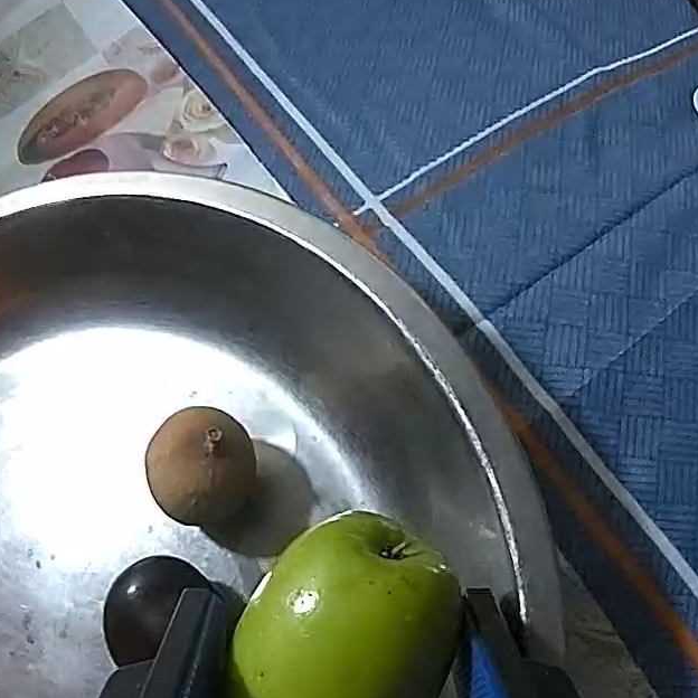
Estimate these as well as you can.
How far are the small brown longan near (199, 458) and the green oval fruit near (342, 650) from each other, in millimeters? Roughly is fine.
around 63 millimetres
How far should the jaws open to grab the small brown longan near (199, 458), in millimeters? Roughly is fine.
around 25 millimetres
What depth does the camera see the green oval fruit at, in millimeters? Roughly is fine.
around 99 millimetres
